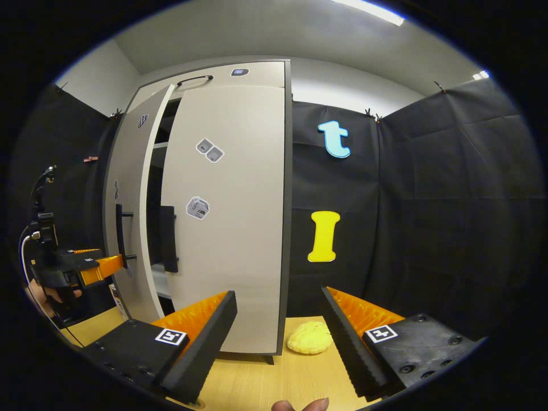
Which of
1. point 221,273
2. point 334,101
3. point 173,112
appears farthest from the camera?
point 334,101

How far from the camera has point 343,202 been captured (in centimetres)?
103.6

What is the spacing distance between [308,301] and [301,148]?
1064mm

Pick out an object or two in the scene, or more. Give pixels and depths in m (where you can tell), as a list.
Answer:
- yellow sponge (309,337): 0.504 m
- wooden counter (273,377)

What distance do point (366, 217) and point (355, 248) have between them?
0.235m

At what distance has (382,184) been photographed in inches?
41.20

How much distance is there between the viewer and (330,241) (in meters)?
1.014

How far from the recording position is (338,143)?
3.389 feet

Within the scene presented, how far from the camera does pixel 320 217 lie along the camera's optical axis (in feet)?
3.309

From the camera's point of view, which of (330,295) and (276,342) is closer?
(330,295)

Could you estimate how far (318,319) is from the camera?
0.646 metres

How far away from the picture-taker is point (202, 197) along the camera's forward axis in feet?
1.075

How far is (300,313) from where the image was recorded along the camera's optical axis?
98.1 centimetres

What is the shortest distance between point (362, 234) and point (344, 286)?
0.406 metres

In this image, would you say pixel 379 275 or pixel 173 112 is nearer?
pixel 173 112

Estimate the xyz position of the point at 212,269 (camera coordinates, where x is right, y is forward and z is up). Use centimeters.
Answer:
(-12.4, 32.9, -14.3)

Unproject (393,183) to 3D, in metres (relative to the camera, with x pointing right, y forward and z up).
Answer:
(0.738, 0.949, 0.159)

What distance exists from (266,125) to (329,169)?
2.494 ft
